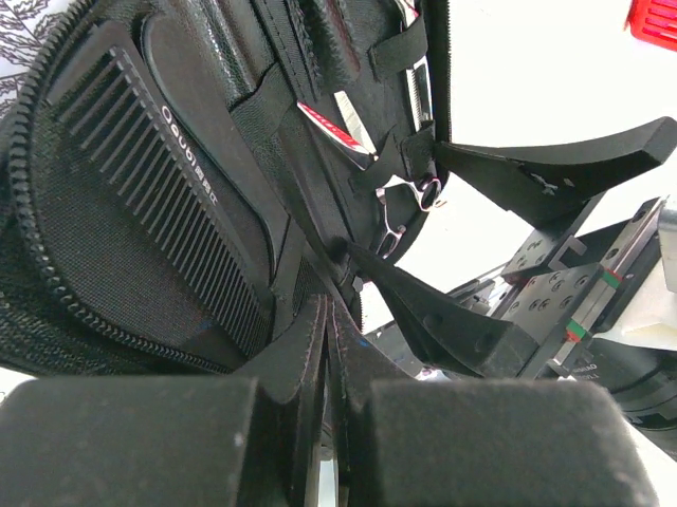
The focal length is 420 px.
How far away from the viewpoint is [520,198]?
23.3 cm

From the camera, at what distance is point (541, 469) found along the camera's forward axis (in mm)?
30

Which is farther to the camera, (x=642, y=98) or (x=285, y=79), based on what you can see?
(x=642, y=98)

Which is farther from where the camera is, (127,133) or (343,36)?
(343,36)

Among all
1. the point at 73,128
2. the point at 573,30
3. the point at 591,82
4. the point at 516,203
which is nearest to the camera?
the point at 73,128

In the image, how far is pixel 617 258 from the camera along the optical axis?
0.510 ft

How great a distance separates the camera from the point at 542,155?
0.669 ft

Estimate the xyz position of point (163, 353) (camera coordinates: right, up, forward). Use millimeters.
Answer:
(-51, -29, 126)

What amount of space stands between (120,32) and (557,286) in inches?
6.72

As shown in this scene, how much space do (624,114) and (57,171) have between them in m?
0.775

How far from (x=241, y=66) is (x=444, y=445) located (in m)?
0.136

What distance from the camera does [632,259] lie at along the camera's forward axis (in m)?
0.153

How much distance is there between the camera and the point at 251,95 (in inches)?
5.63

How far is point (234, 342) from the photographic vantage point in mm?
154

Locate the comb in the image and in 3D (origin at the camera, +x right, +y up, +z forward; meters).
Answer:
[160, 180], at (-0.047, 0.021, 0.114)

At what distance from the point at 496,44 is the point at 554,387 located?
30.5 cm

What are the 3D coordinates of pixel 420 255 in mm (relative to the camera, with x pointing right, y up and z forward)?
(77, 2, 356)

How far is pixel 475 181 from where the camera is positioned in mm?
248
